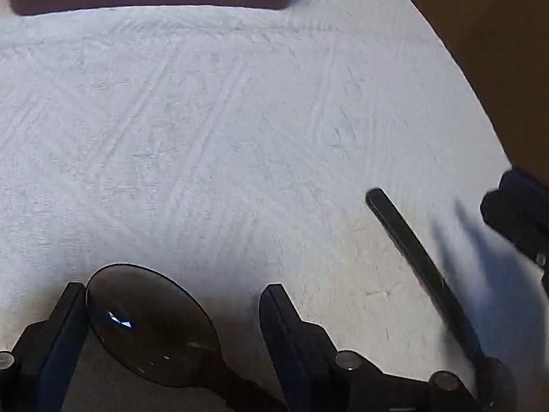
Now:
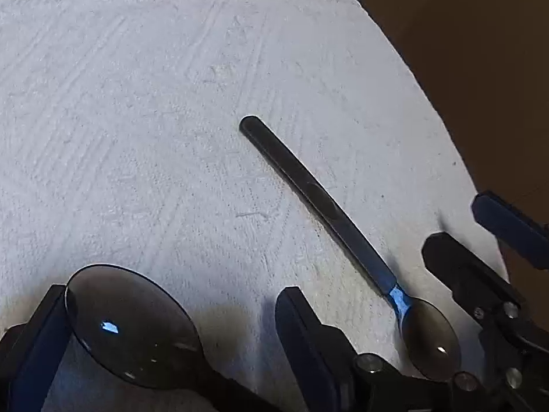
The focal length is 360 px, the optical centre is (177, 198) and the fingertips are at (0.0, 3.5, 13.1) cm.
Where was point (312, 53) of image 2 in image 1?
[416, 111]
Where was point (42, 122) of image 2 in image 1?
[177, 193]
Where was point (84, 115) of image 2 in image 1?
[222, 187]
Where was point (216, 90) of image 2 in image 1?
[342, 157]
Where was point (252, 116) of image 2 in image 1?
[377, 189]
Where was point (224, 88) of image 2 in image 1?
[349, 154]
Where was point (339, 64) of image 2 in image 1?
[440, 123]
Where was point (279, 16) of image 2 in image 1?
[384, 66]
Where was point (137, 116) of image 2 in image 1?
[276, 189]
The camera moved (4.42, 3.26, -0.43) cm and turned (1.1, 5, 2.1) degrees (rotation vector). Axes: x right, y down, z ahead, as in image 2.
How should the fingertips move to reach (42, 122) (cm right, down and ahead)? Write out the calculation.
Same point in image 1: (177, 193)
Lens distortion: too large to triangulate
Estimated depth ≈ 14.0 cm
Right of the camera ≈ -5.6 cm
Down from the camera ≈ -3.2 cm
From the fingertips = (right, down, depth) - fingertips = (-5.6, -3.2, 14.0) - (0.0, 3.5, 13.1) = (-5.6, -6.7, 0.9) cm
Would closing now pinch that exact spot? no
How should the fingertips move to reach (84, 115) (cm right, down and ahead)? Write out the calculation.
Same point in image 1: (222, 187)
Lens distortion: small
Without the rotation = (222, 187) rotated by (-1.1, -5, -2.1) degrees = (190, 193)
Parallax in x = 190 - 84 = 106 px
Pixels from centre = 190 - 177 = 13 px
Depth = (focal length × move right - pixels from centre × move ahead) / parallax = (360 × 4.42 - 13 × (-0.43)) / 106 = (1591.2 - (-5.59)) / 106 = 1596.79 / 106 = 15.1 cm
Right of the camera ≈ -4.1 cm
Down from the camera ≈ -3.6 cm
From the fingertips = (right, down, depth) - fingertips = (-4.1, -3.6, 15.1) - (0.0, 3.5, 13.1) = (-4.1, -7.1, 2.0) cm
Would closing now pinch that exact spot? no
